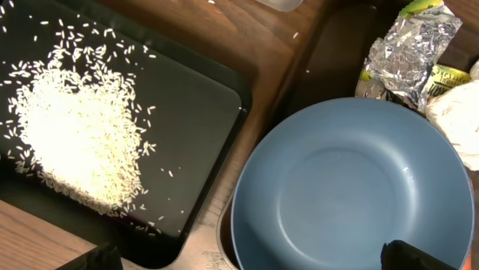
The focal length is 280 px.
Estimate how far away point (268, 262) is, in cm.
26.6
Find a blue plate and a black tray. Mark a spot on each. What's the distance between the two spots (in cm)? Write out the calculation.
Blue plate: at (355, 182), depth ≈ 27.7 cm
Black tray: at (198, 92), depth ≈ 27.3 cm
Gap across the image ≈ 17.6 cm
Depth gap = 27.7 - 27.3 = 0.4 cm
Straight-line distance = √(gap across the image² + depth gap²) = √(17.6² + 0.4²) = 17.6 cm
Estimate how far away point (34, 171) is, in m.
0.277
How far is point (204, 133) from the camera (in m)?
0.276
